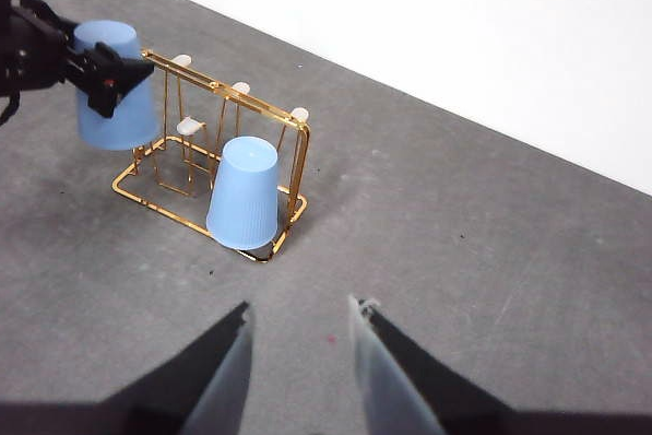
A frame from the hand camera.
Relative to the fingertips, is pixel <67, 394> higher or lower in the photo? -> Lower.
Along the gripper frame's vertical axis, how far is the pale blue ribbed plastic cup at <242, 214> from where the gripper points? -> Down: 11.0 centimetres.
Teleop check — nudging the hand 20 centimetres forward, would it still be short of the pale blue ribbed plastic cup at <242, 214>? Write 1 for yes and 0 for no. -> 1
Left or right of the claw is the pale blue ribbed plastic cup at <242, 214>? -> Left.
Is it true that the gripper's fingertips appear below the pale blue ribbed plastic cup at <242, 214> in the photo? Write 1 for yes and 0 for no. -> 1.
